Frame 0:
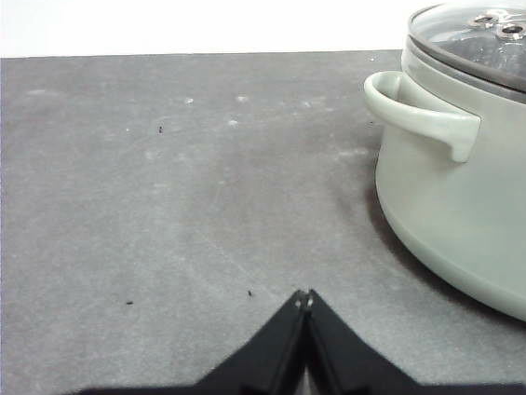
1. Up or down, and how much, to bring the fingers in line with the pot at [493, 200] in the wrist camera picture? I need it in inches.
0.2 up
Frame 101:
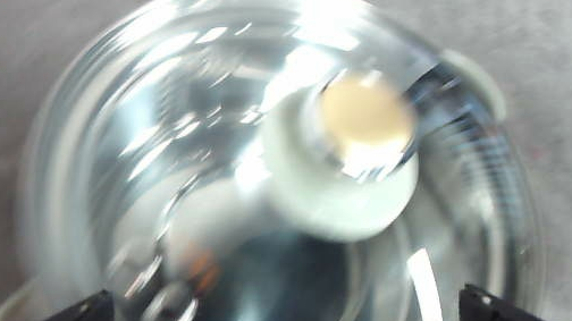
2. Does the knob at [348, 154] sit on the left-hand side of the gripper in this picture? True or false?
False.
